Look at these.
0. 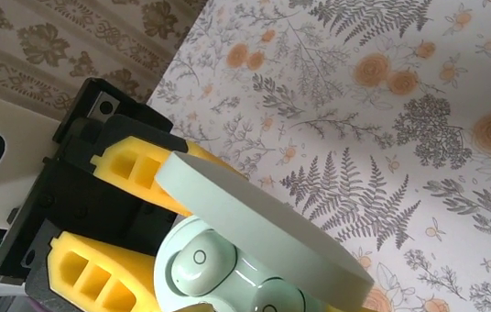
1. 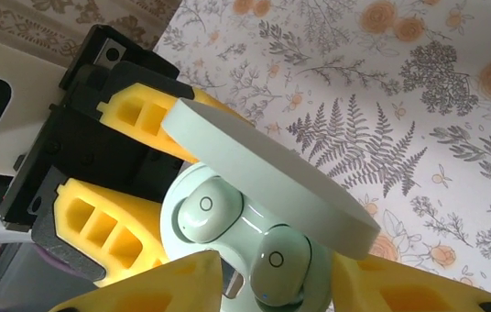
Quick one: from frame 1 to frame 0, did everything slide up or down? down
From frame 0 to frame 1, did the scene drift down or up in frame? up
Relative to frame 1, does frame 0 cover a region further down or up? up
